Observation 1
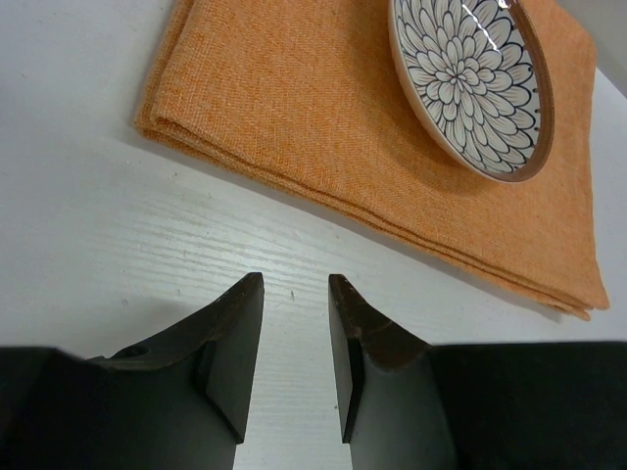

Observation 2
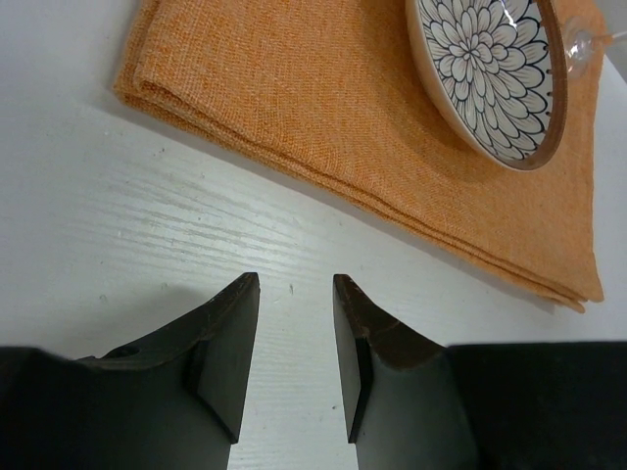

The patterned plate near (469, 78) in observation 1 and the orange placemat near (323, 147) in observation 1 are 7.3 in apart.
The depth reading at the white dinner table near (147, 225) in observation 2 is 6.5 in.
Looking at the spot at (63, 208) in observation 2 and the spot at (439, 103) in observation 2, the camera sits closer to the spot at (63, 208) in observation 2.
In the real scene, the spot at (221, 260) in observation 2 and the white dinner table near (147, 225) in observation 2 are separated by 1.5 in, point to point.
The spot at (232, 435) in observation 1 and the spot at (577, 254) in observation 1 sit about 16.3 in from each other.
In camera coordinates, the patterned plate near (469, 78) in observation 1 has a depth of 13.2 in.
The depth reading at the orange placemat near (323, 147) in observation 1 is 9.2 in.
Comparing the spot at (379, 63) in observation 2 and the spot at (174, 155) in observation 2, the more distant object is the spot at (379, 63) in observation 2.
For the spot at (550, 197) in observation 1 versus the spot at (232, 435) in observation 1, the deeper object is the spot at (550, 197) in observation 1.
